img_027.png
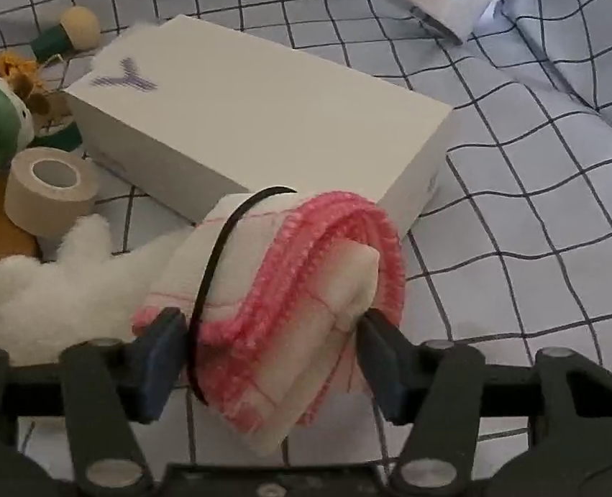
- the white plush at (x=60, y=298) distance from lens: 18 cm
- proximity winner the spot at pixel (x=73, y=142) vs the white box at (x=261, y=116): The white box at (x=261, y=116)
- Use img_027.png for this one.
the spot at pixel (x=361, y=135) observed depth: 22 cm
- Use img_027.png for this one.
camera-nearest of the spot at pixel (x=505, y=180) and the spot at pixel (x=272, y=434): The spot at pixel (x=272, y=434)
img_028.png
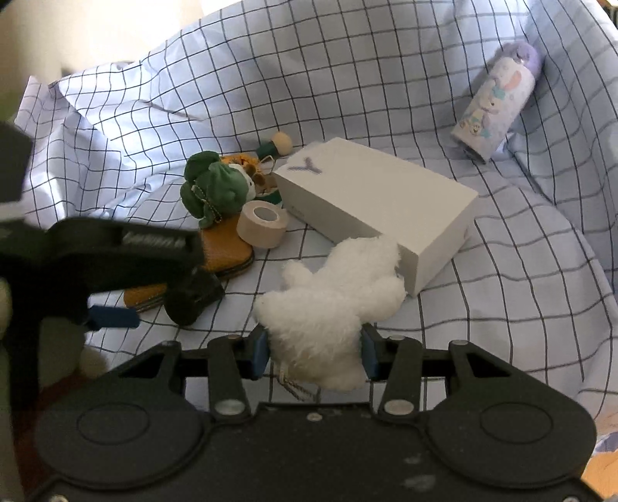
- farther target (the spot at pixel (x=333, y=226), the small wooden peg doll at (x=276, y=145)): The small wooden peg doll at (x=276, y=145)
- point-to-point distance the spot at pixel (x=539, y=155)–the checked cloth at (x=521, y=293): 20 cm
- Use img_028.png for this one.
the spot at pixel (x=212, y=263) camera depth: 25 cm
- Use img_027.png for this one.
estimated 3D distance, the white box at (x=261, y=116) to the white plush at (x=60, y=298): 11 cm
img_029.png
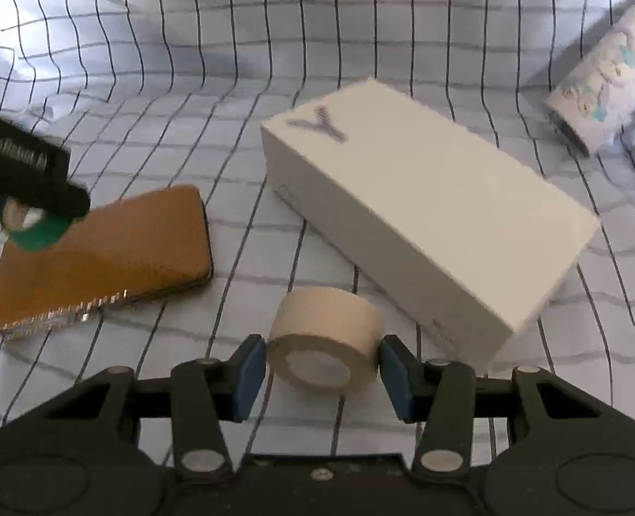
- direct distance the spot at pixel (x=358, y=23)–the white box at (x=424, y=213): 24 cm
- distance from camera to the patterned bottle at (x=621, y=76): 22 cm
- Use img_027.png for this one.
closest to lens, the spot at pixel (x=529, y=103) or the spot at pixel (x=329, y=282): The spot at pixel (x=329, y=282)
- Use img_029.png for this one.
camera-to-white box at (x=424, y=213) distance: 18 cm
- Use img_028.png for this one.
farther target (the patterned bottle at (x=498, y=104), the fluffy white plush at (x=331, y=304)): The patterned bottle
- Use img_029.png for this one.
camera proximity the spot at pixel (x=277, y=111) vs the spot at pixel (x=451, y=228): The spot at pixel (x=451, y=228)
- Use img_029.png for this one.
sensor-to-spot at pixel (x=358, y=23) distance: 32 cm
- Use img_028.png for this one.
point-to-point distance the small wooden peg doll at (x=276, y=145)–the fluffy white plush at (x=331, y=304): 34 cm
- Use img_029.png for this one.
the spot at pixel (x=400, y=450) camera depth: 15 cm
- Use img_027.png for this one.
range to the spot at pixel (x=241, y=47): 26 cm
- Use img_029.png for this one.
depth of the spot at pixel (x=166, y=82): 36 cm
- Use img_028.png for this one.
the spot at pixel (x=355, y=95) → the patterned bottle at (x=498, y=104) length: 20 cm
